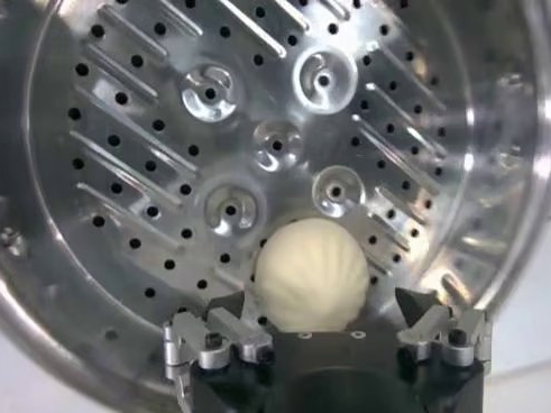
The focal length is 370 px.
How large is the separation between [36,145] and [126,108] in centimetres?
5.3

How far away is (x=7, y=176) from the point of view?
20.3cm

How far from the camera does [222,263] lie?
0.248 metres

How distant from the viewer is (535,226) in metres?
0.198

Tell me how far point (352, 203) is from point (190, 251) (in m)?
0.113

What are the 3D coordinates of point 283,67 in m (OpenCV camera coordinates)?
(0.005, -0.087, 0.233)

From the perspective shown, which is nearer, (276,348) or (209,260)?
(276,348)

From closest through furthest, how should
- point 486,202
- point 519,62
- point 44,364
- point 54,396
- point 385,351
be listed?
1. point 385,351
2. point 44,364
3. point 519,62
4. point 486,202
5. point 54,396

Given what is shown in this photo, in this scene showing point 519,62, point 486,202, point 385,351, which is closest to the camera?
point 385,351

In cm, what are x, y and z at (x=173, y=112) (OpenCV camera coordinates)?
(-6.0, -5.6, 22.7)

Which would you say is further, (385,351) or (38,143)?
(38,143)

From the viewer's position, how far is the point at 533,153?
0.652ft

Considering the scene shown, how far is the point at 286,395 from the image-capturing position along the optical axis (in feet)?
0.413

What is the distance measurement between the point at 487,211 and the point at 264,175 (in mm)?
150

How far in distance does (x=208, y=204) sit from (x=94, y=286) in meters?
0.085

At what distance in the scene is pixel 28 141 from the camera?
0.215m

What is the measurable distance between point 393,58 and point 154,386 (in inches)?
9.53

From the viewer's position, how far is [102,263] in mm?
235

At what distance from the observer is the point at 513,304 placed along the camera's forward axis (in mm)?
460

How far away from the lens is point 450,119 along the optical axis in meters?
0.256

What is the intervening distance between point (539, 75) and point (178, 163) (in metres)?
0.213

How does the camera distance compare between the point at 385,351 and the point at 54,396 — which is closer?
the point at 385,351

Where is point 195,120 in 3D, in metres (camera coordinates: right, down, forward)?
(-0.048, -0.052, 0.229)
